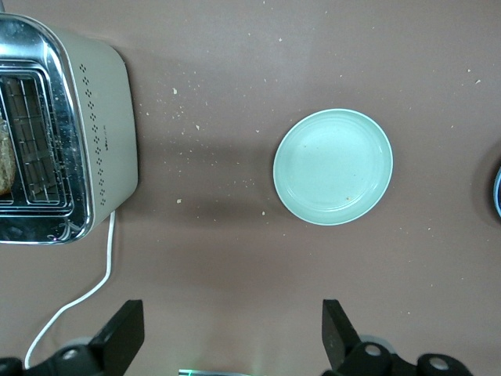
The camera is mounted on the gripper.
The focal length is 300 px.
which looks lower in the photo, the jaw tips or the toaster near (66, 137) the jaw tips
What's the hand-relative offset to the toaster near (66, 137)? left 18.8 cm; up 10.5 cm; forward 16.5 cm
